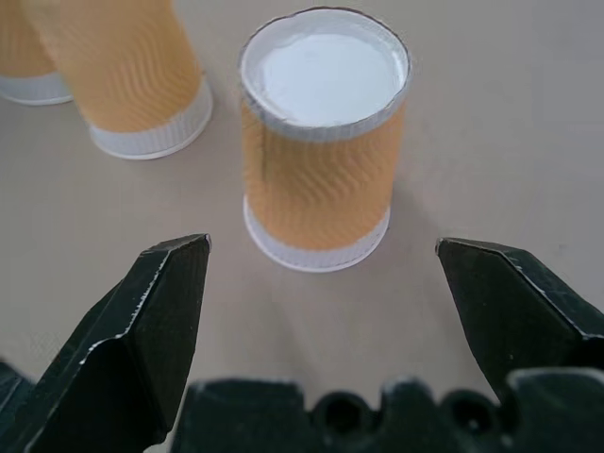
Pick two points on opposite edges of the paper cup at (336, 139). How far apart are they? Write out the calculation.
True span ≈ 5.6 cm
Edges: (243, 139), (400, 139)
Span in pixels = 400 - 243 = 157 px
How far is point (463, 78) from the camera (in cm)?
22.8
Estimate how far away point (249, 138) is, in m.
0.131
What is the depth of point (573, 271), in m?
0.169
